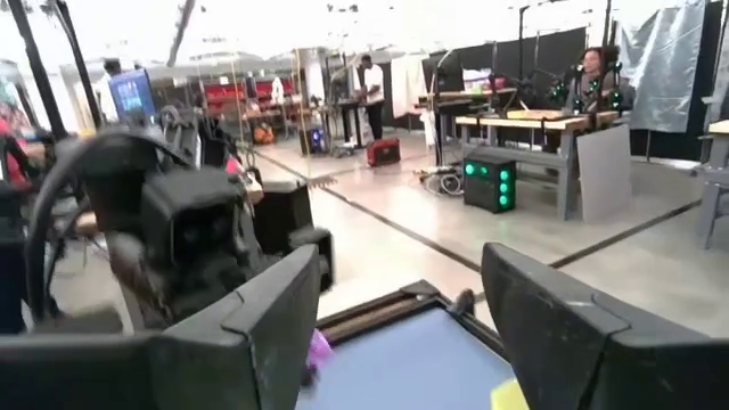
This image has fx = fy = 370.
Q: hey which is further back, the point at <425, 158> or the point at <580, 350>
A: point at <425, 158>
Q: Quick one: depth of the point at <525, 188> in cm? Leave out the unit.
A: 415
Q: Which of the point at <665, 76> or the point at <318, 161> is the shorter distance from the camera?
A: point at <665, 76>
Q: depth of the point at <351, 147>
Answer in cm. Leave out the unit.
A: 589
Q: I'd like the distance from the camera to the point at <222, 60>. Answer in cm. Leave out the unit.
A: 474
